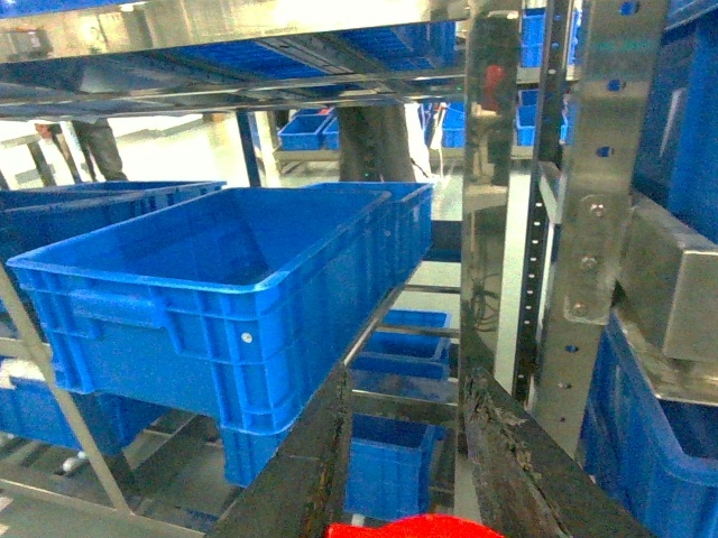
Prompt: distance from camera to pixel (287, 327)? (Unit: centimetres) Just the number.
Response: 45.1

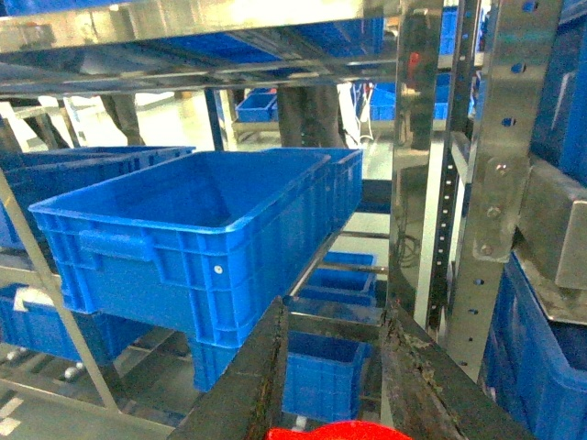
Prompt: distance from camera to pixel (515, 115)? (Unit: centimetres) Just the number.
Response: 36.9

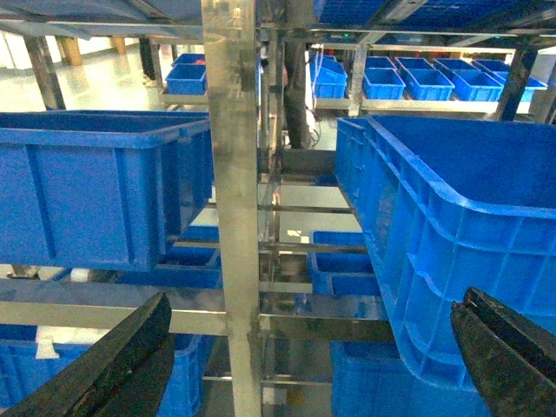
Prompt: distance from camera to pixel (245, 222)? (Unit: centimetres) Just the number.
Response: 33.8

